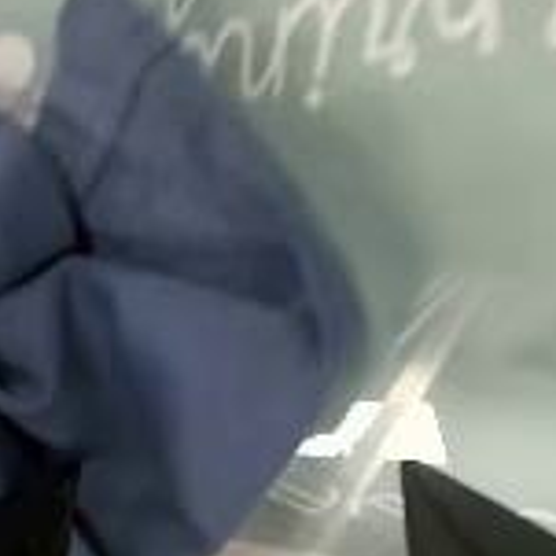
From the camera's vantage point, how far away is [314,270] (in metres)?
0.18

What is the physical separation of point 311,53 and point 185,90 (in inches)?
1.31

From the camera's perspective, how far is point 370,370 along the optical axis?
0.633 feet

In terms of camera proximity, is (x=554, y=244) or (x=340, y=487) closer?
(x=554, y=244)

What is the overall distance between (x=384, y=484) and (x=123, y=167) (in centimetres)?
10.0

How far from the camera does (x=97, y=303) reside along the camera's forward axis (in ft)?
0.68

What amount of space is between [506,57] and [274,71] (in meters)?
0.05

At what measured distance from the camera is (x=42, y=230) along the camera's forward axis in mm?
212

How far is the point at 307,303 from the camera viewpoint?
18.7 centimetres

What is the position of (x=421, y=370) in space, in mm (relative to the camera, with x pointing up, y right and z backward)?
(-20, 31, -185)

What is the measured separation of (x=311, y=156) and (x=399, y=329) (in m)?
0.04

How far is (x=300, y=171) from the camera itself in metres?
0.18

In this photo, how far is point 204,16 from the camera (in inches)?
6.94

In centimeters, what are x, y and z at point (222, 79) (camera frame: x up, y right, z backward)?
(4.2, -1.2, -18.0)

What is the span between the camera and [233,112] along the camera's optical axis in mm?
182

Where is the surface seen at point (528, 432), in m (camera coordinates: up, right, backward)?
(-0.032, 0.052, -0.177)

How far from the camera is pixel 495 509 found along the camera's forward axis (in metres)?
0.16

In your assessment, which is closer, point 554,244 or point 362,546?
point 554,244

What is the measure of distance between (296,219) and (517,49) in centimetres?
5.8

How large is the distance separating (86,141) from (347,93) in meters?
0.07
